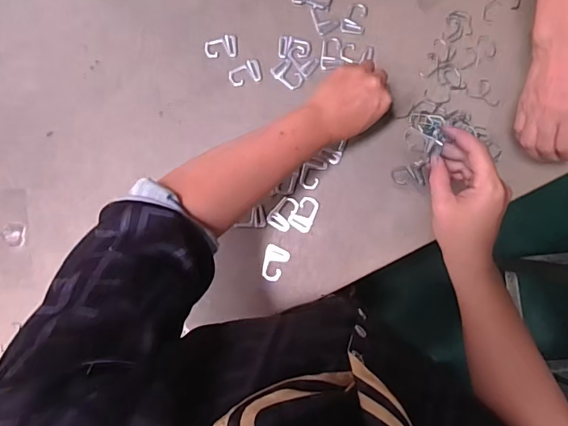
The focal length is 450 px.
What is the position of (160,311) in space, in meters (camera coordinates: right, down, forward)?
(-0.085, 0.067, 0.316)

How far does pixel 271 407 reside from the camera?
258 millimetres

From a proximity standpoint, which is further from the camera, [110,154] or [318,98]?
[110,154]

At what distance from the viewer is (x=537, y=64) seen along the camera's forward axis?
485 millimetres

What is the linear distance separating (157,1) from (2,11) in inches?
8.76

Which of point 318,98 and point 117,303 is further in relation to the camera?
point 318,98

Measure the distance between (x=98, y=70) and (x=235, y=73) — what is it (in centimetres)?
19.1

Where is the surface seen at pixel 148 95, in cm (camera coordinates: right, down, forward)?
(-18.2, -15.8, 62.0)

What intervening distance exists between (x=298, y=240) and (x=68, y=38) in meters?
0.42

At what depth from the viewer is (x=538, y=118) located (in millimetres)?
481

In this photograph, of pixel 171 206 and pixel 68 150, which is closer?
pixel 171 206

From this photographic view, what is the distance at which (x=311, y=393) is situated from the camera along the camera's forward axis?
280 millimetres

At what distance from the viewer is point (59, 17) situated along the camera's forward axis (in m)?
0.64

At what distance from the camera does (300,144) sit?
46.5cm

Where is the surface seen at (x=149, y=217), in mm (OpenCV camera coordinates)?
(-107, 4, 368)

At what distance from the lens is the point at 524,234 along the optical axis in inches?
59.66

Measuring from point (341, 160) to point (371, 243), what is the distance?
0.372 ft

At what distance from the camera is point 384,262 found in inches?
22.25

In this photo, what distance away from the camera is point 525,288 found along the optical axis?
1358mm

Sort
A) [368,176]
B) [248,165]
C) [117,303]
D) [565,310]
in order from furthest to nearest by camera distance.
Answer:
[565,310] → [368,176] → [248,165] → [117,303]

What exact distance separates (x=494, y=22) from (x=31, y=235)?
26.31 inches

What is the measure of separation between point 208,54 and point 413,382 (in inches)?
18.79

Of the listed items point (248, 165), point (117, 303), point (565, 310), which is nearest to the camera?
point (117, 303)
